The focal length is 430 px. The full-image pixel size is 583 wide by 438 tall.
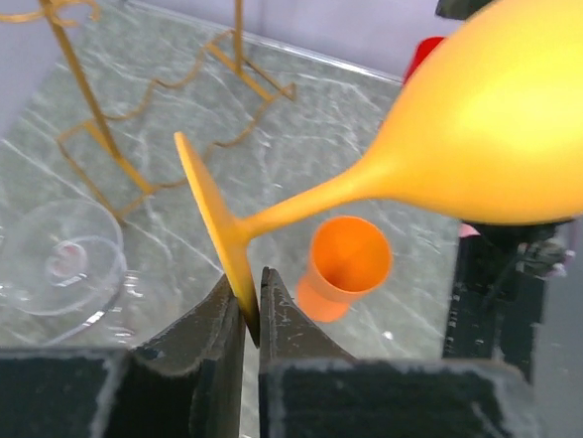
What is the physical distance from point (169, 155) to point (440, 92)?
571mm

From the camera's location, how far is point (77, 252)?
236 mm

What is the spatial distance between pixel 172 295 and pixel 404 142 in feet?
1.593

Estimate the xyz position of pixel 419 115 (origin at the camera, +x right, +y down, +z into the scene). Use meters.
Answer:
(0.040, -0.033, 0.138)

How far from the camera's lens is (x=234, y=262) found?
11.8 centimetres

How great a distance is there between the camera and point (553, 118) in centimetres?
12.1

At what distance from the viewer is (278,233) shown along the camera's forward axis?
618 millimetres

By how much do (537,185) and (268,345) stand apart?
0.325 feet

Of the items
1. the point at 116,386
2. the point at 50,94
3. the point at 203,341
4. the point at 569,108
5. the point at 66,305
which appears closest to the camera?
the point at 116,386

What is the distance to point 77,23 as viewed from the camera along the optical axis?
692 millimetres

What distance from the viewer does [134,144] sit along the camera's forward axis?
0.654 m

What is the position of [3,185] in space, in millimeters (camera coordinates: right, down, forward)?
(-421, -49, 603)

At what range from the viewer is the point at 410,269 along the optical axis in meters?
0.617

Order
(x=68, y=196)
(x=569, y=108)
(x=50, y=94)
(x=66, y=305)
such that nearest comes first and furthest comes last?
(x=569, y=108)
(x=66, y=305)
(x=68, y=196)
(x=50, y=94)

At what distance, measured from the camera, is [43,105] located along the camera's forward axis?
666 mm

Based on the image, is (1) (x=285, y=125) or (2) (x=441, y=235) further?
(1) (x=285, y=125)

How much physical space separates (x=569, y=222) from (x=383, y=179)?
0.659 m

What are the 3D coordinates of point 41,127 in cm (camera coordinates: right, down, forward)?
(-39.1, -14.2, 64.9)

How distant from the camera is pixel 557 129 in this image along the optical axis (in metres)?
0.121

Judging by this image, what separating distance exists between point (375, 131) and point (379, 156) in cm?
59.0

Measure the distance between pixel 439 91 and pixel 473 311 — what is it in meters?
0.534

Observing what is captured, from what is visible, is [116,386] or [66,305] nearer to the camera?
[116,386]

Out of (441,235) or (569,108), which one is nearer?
(569,108)
